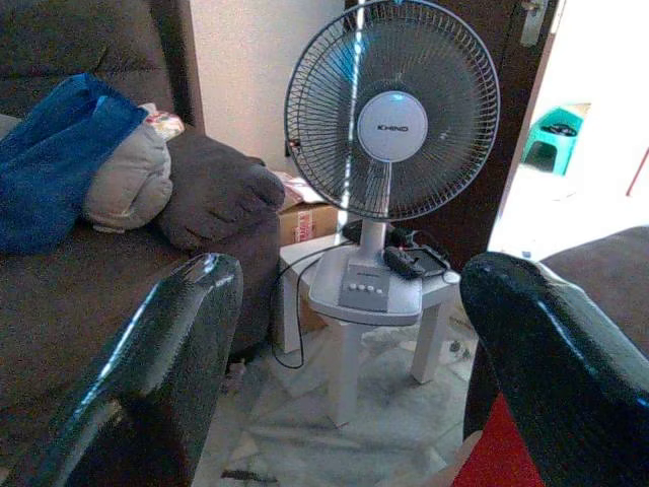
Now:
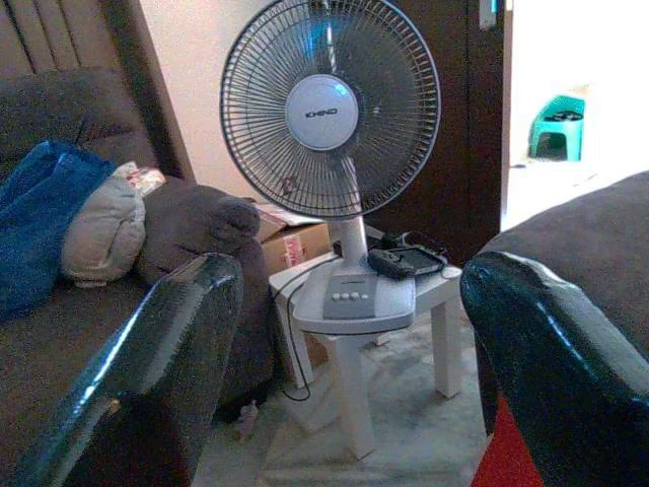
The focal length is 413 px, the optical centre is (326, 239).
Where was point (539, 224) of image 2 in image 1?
[563, 272]
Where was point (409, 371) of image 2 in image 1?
[387, 354]
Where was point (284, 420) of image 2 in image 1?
[269, 381]
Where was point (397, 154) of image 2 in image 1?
[443, 175]
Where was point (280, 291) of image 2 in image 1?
[290, 266]
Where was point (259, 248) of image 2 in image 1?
[277, 221]
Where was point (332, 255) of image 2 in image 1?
[340, 238]
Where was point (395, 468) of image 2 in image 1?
[369, 439]
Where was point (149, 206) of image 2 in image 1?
[174, 159]
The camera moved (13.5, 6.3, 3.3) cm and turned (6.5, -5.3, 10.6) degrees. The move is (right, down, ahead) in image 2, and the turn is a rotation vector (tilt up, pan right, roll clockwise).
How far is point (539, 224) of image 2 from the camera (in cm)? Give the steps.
In image 1: (563, 272)
Lens distortion: small
Corrected for the turn = (563, 272) rotated by (-6.5, 5.3, -10.6) degrees = (626, 272)
Shift in x = 626 - 539 = 87 px
Pixels from centre = 626 - 326 = 300 px
Depth = (focal length * move right - pixels from centre * move ahead) / shift = (413 * 13.5 - 300 * 3.3) / 87 = (5575.5 - 990) / 87 = 4585.5 / 87 = 52.7 cm
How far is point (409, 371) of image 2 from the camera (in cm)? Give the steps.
In image 1: (387, 354)
Lens distortion: small
Corrected for the turn = (387, 354) rotated by (-6.5, 5.3, -10.6) degrees = (456, 391)
Shift in x = 456 - 409 = 47 px
Pixels from centre = 456 - 326 = 130 px
Depth = (focal length * move right - pixels from centre * move ahead) / shift = (413 * 13.5 - 130 * 3.3) / 47 = (5575.5 - 429) / 47 = 5146.5 / 47 = 109.5 cm
